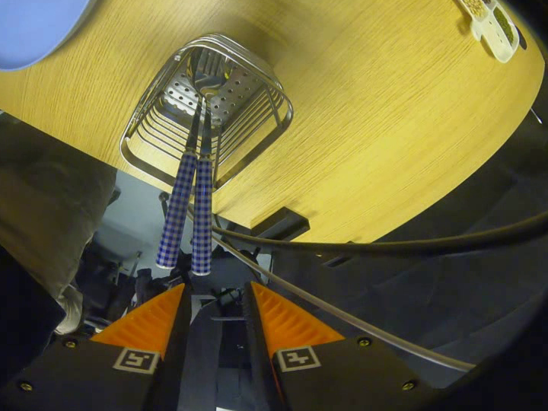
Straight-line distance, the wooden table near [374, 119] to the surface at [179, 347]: 0.275 m.
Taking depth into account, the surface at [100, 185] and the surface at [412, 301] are 0.944 m apart.
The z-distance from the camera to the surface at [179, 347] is 0.079 m.
